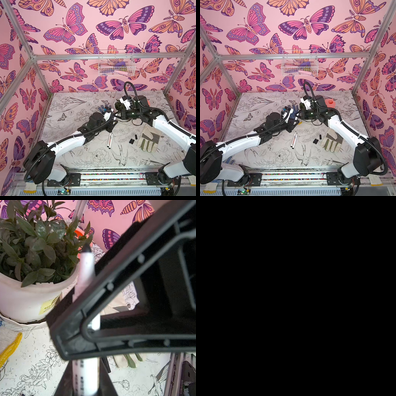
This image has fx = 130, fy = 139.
gripper has to go right for the potted plant at pixel column 21, row 300? True or false?
Answer: false
Tell me whether the jaws would still fall short of the potted plant at pixel column 21, row 300 once pushed 170 millimetres along their axis. True or false?
Answer: false
